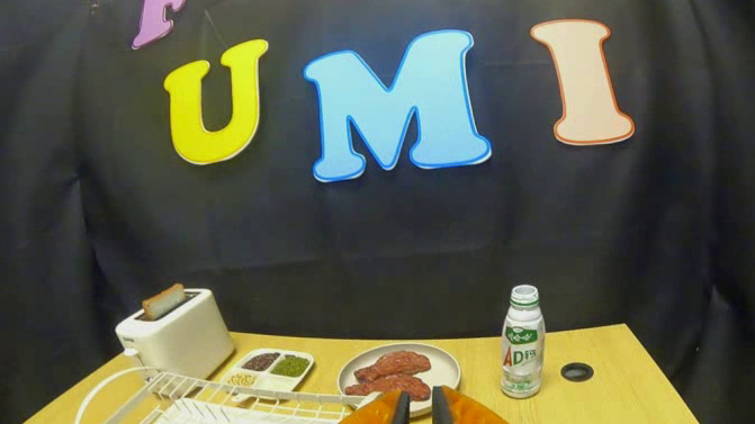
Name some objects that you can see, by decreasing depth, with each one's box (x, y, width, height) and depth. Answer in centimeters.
- yellow letter U: [164, 39, 105, 126], 71.5 cm
- blue letter M: [304, 29, 188, 153], 62.3 cm
- brown meat piece: [354, 351, 77, 31], 61.3 cm
- pink letter I: [530, 19, 105, 126], 59.9 cm
- white plate: [338, 342, 123, 75], 59.2 cm
- white toaster: [115, 289, 120, 90], 58.1 cm
- white bottle: [501, 285, 44, 113], 46.1 cm

